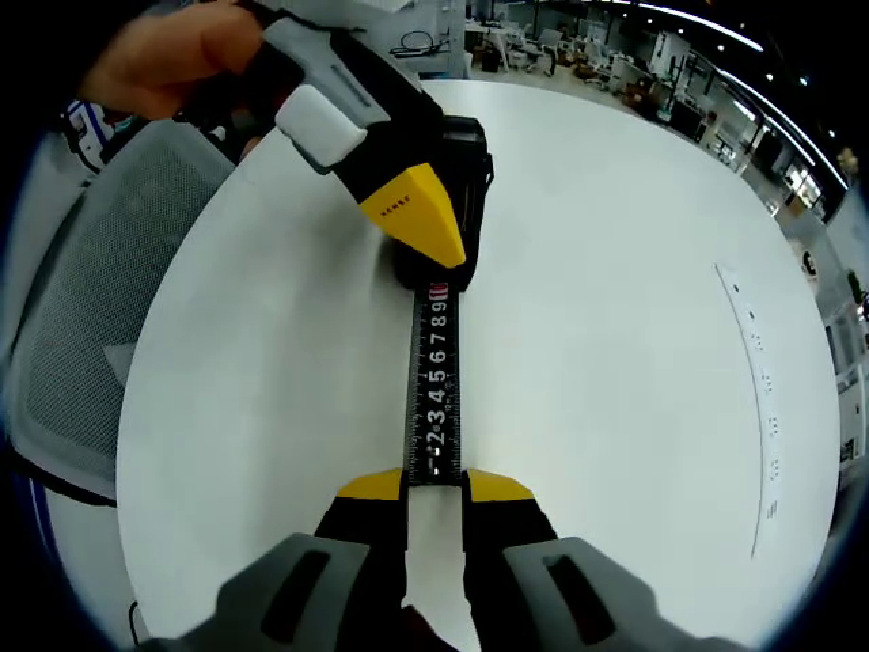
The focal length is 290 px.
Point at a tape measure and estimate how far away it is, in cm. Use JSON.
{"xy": [432, 431], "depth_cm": 11.6}
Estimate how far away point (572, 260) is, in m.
0.179
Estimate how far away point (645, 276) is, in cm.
17.5
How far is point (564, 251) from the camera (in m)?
0.182
